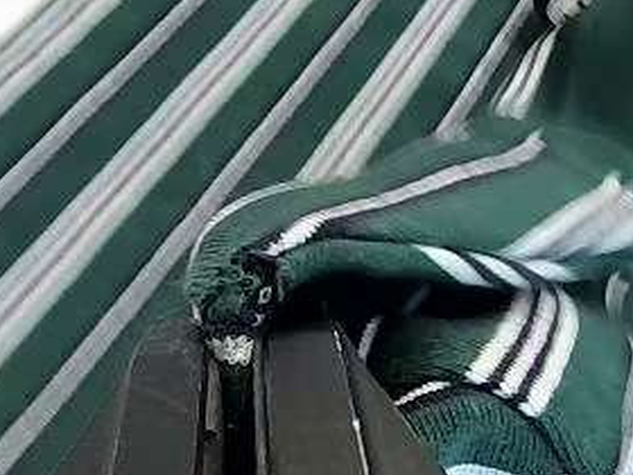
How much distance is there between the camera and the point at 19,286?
0.500ft

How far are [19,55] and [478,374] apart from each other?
148 millimetres

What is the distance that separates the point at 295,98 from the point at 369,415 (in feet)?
0.475

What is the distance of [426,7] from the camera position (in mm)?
228

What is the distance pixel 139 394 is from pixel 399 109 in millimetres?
156

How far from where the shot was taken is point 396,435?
0.068m

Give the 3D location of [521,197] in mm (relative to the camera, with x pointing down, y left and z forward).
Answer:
(-6, -31, 115)

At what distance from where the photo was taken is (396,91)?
0.695 feet

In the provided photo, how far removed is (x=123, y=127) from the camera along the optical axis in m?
0.180

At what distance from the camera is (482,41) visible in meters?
0.227

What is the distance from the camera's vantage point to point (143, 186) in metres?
0.174

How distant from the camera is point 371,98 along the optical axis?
8.22 inches

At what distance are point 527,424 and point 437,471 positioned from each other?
0.116 ft

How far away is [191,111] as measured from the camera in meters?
0.188

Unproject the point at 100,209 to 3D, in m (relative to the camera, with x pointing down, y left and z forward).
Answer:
(-0.007, 0.054, 0.167)

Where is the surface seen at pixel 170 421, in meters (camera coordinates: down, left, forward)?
(0.018, 0.014, 0.066)

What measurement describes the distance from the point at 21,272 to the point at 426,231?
102 millimetres

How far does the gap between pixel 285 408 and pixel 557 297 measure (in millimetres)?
56
